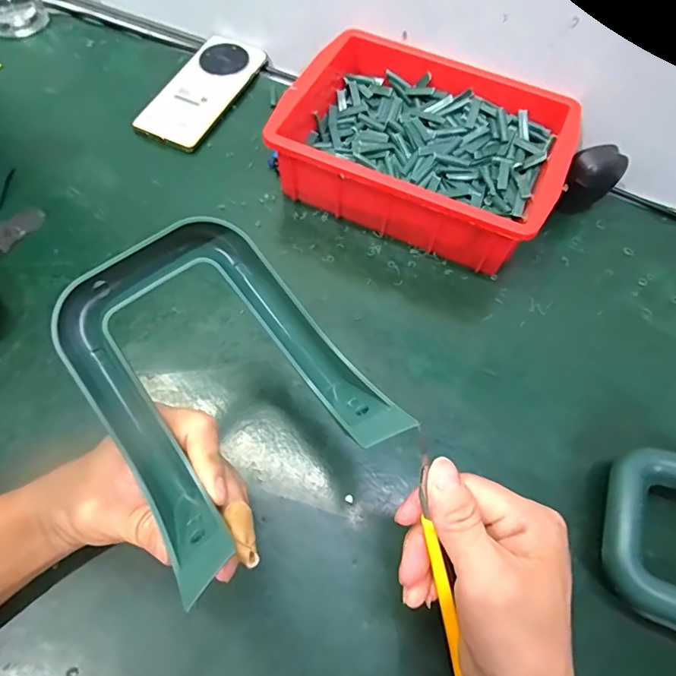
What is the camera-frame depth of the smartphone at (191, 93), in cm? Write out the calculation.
Opposite edges: (241, 43), (160, 140)
Actual size across the view ~ 13.9 cm
Apparent size = sqrt((241 - 160)**2 + (140 - 43)**2) = 126 px
Focal length ~ 460 px
Distance from the camera = focal length * actual size / apparent size = 460 * 13.9 / 126 = 50.7 cm
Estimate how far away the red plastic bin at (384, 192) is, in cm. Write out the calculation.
Opposite edges: (281, 96), (560, 196)
Actual size across the view ~ 28.5 cm
Apparent size = sqrt((560 - 281)**2 + (196 - 96)**2) = 296 px
Distance from the camera = focal length * actual size / apparent size = 460 * 28.5 / 296 = 44.3 cm
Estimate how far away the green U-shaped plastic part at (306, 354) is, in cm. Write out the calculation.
Opposite edges: (51, 313), (233, 542)
Actual size across the view ~ 15.4 cm
Apparent size = sqrt((233 - 51)**2 + (542 - 313)**2) = 293 px
Distance from the camera = focal length * actual size / apparent size = 460 * 15.4 / 293 = 24.2 cm
